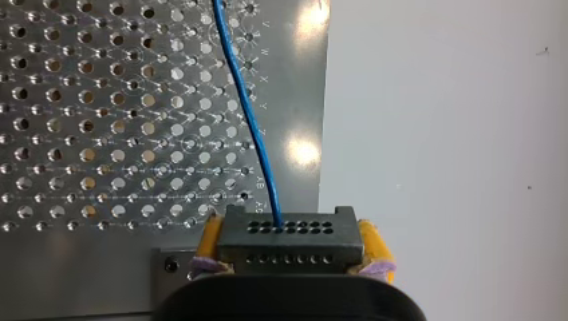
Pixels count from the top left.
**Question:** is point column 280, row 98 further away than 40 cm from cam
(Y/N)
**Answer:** N

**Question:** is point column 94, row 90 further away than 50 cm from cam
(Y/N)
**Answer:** N

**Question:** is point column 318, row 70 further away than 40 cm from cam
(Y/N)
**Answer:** N

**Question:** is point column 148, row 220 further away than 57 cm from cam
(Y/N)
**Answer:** N

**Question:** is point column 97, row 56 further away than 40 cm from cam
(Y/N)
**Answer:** N

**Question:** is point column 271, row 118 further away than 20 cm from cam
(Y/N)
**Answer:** Y

